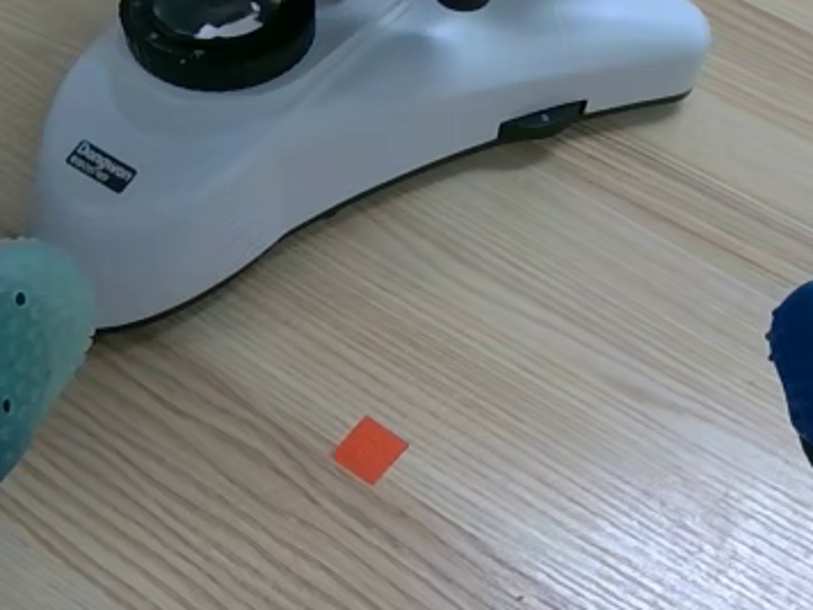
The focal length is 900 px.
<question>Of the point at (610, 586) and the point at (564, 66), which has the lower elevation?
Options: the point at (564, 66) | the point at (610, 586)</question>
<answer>the point at (610, 586)</answer>
